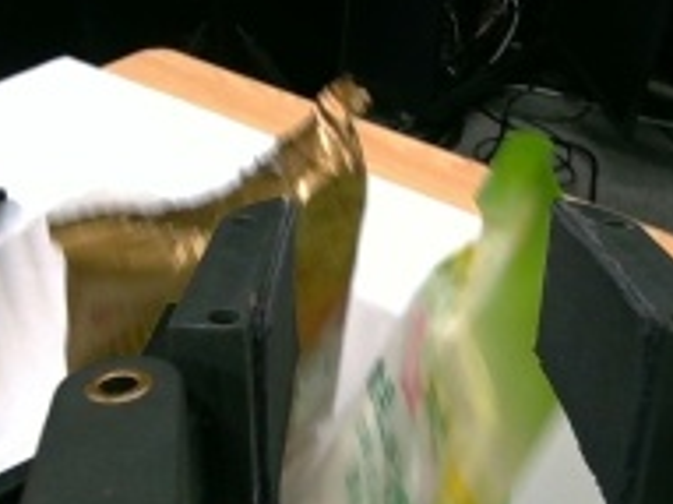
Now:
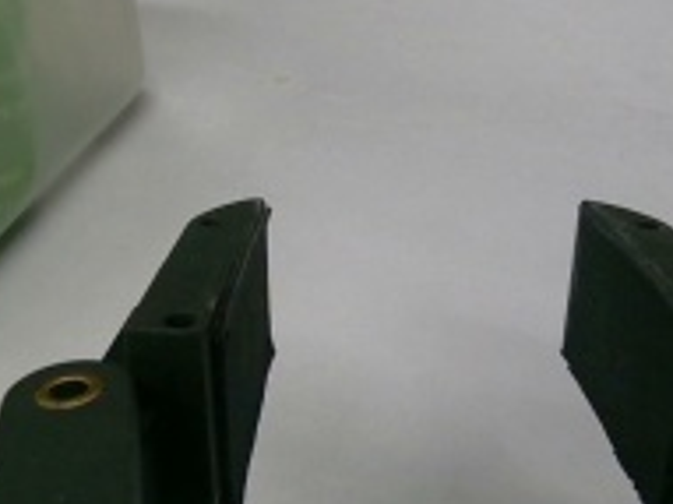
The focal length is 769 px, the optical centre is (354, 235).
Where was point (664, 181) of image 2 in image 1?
out of view
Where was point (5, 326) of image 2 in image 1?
out of view
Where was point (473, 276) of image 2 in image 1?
out of view
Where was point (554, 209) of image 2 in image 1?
out of view
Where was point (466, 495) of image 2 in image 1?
out of view
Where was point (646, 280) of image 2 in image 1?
on the gripper
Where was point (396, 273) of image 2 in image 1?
out of view
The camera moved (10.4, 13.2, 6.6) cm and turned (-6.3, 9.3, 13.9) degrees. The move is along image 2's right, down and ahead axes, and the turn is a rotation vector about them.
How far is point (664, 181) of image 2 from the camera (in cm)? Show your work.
In image 1: out of view, so can't triangulate
Depth ≈ 18.7 cm
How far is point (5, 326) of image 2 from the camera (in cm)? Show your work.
In image 1: out of view, so can't triangulate
Depth ≈ 16.6 cm
